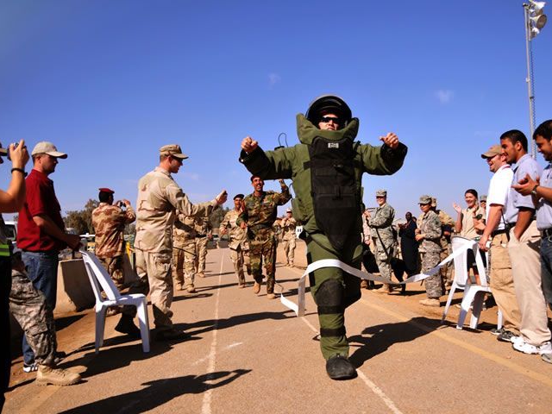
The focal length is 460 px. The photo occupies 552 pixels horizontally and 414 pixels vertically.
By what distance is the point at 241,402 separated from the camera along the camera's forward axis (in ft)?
12.2

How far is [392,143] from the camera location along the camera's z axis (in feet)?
15.1

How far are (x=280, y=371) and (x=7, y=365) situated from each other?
235 centimetres

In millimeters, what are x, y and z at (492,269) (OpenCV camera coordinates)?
(2620, 755, 5464)

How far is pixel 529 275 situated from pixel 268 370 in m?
2.93

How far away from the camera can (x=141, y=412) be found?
370 cm

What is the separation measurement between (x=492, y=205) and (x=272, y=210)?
603 cm

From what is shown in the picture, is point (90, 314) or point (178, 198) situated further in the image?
point (90, 314)

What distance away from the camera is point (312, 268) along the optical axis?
4.55 metres

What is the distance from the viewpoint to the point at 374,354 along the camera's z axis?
4.93m

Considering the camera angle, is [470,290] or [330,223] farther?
[470,290]

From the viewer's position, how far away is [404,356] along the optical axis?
477 centimetres

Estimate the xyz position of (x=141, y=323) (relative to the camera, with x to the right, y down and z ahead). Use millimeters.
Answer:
(-1672, 1438, 5679)

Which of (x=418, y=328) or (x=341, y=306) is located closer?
(x=341, y=306)

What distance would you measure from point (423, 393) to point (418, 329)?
257 centimetres

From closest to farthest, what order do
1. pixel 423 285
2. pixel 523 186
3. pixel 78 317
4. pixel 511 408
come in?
pixel 511 408
pixel 523 186
pixel 78 317
pixel 423 285

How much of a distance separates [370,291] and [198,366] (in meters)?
6.78

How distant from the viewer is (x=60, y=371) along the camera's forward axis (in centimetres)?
464

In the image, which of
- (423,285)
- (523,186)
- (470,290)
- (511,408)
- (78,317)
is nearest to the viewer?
(511,408)

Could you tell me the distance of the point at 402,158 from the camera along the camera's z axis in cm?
475

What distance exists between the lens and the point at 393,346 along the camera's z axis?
5245mm

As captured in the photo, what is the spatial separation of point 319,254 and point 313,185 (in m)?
0.71

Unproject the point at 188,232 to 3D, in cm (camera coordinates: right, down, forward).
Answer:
(-259, 75, 1353)
